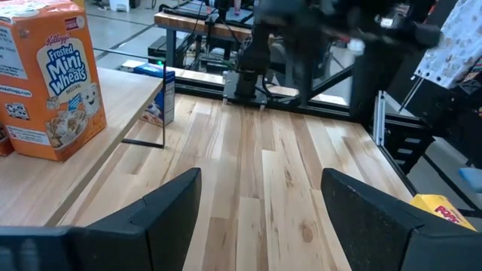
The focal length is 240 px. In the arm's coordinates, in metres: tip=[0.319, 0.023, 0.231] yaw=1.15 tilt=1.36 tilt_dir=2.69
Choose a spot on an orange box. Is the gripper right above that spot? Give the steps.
Orange box: at (53, 115)
Spot straight below the gripper: below the image
Offset right in the image ~ -0.163 m
Offset up in the image ~ 0.097 m
Image right, in the arm's axes = (cos(yaw), sin(yaw)) = (cos(1.15), sin(1.15)) = (0.408, 0.913)
Image up, in the arm's axes = (-sin(yaw), cos(yaw)) = (-0.913, 0.408)
Move = offset right * image right + offset up * image up = -0.163 * (0.408, 0.913) + 0.097 * (-0.913, 0.408) = (-0.155, -0.109) m
Goal = tip + move = (0.319, 0.023) + (-0.155, -0.109) = (0.164, -0.086) m
Distance to move = sqrt((-0.155)**2 + (-0.109)**2) = 0.189 m
Lined up (within 0.02 m)? 0.189 >= 0.02, so no
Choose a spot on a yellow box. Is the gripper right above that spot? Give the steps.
Yellow box: at (434, 203)
Spot straight below the gripper: below the image
Offset right in the image ~ 0.248 m
Offset up in the image ~ 0.129 m
Image right, in the arm's axes = (cos(yaw), sin(yaw)) = (cos(1.15), sin(1.15)) = (0.408, 0.913)
Image up, in the arm's axes = (-sin(yaw), cos(yaw)) = (-0.913, 0.408)
Move = offset right * image right + offset up * image up = 0.248 * (0.408, 0.913) + 0.129 * (-0.913, 0.408) = (-0.017, 0.279) m
Goal = tip + move = (0.319, 0.023) + (-0.017, 0.279) = (0.302, 0.302) m
Distance to move = sqrt((-0.017)**2 + 0.279**2) = 0.280 m
Lined up (within 0.02 m)? 0.280 >= 0.02, so no
